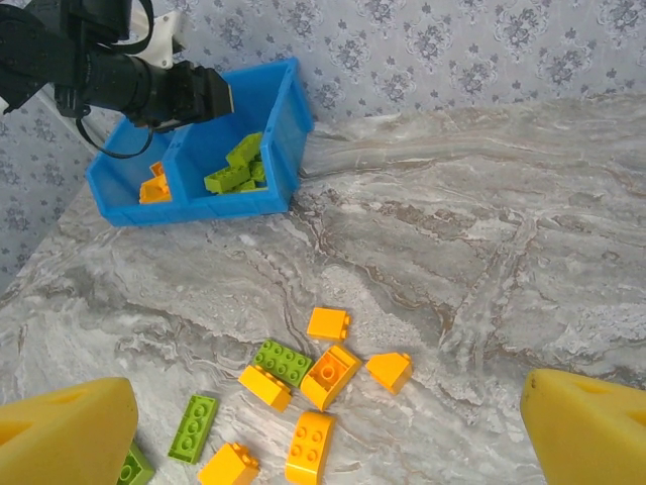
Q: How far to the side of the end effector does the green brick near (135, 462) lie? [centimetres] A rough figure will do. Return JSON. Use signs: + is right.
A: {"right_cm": -19}
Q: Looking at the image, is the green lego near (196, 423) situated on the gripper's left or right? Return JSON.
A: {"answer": "left"}
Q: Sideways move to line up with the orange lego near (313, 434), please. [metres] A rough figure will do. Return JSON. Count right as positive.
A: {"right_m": -0.01}
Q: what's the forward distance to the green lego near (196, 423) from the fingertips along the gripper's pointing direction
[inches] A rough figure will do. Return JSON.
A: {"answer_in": 9}
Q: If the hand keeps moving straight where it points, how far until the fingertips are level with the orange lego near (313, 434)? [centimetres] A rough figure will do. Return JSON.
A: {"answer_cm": 18}
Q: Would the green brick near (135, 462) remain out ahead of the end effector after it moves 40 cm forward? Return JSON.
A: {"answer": false}
